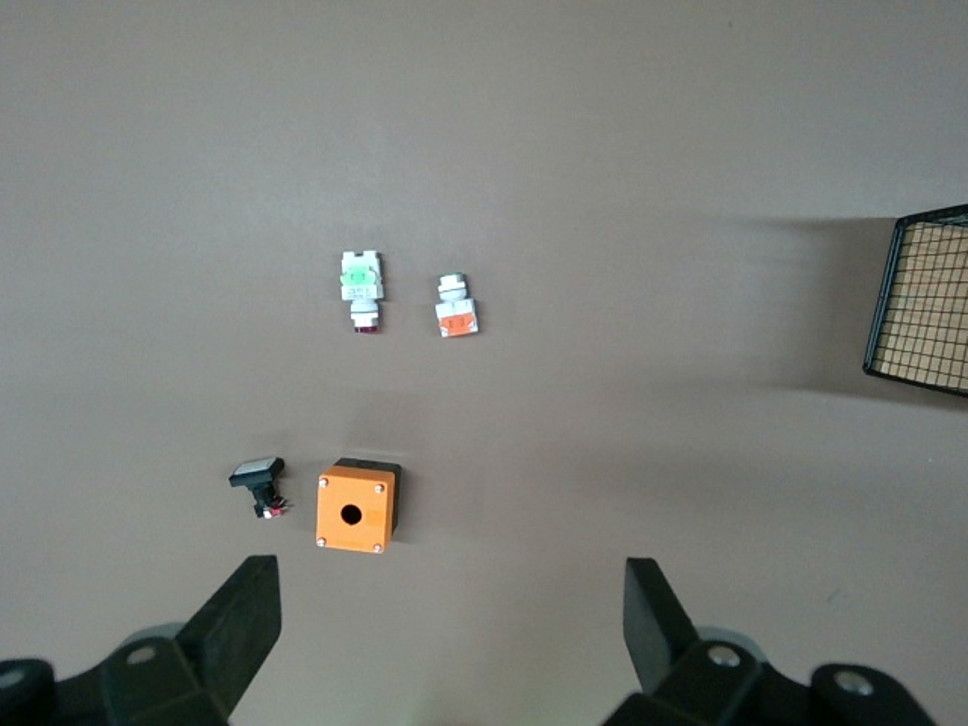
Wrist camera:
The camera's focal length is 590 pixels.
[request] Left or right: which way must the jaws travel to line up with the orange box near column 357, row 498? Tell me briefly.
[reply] Left, judging by the image.
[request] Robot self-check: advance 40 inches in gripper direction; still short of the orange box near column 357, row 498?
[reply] no
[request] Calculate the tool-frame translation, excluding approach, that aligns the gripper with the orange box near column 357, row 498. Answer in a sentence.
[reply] You'd move 4.8 inches to the left and 4.1 inches down.
